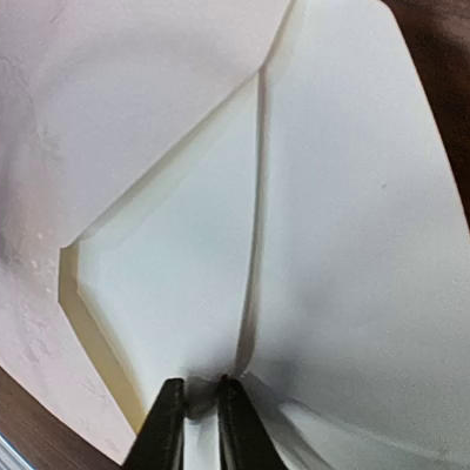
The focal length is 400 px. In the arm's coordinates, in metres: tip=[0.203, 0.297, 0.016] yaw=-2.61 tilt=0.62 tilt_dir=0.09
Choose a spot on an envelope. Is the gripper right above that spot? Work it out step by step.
Envelope: at (219, 194)
Where the gripper would land: (210, 389)
Error right in the picture ≈ -0.001 m
Error up in the picture ≈ 0.052 m
Picture right, in the arm's axes = (cos(yaw), sin(yaw)) = (cos(-2.61), sin(-2.61)) = (-0.862, -0.507)
Picture up, in the arm's axes = (-sin(yaw), cos(yaw)) = (0.507, -0.862)
Move = error right × picture right + error up × picture up = -0.001 × (-0.862, -0.507) + 0.052 × (0.507, -0.862) = (0.027, -0.044) m
Target = tip + move = (0.203, 0.297) + (0.027, -0.044) = (0.230, 0.253) m
Length of the move = √(0.027² + (-0.044)²) = 0.052 m
Lined up (within 0.02 m)? 0.052 ≥ 0.02, so no
